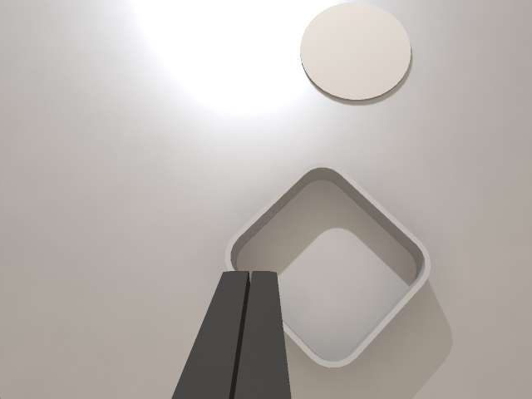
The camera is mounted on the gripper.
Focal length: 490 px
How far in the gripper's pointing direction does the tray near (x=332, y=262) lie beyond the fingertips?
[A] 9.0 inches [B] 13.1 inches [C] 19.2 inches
A
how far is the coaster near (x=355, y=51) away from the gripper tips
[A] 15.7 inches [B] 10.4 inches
A
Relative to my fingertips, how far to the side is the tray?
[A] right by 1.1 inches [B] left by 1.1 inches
A
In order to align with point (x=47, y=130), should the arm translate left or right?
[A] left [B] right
A
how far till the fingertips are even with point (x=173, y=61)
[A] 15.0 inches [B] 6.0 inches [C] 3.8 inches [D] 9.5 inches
A
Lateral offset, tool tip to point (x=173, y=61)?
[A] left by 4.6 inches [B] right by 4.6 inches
A
